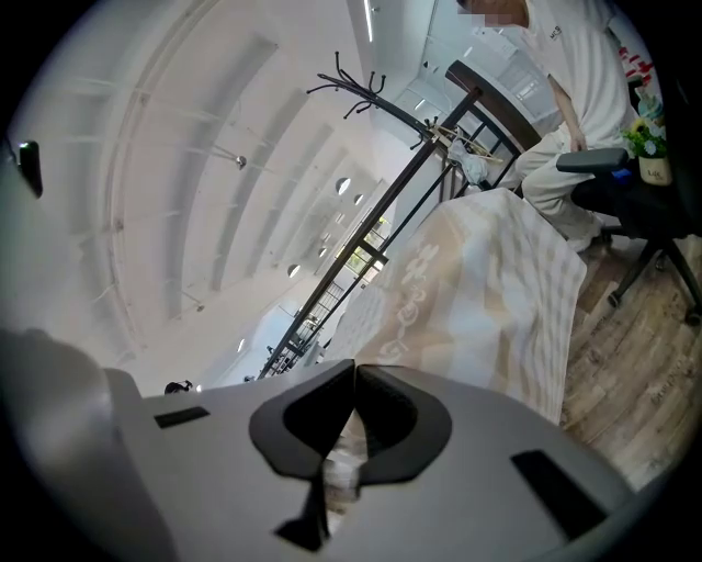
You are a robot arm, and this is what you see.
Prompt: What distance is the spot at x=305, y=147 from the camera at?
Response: about 11.5 ft

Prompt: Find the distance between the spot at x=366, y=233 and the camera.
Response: about 3.9 ft

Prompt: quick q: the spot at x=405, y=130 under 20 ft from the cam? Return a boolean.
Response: true

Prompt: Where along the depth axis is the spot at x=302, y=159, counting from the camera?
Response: about 12.2 ft

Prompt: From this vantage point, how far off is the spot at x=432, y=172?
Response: about 7.2 ft

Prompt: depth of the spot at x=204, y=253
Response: about 10.0 ft

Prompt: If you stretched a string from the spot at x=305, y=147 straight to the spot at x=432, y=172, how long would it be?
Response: about 10.7 ft

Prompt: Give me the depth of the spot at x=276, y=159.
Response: about 10.2 ft

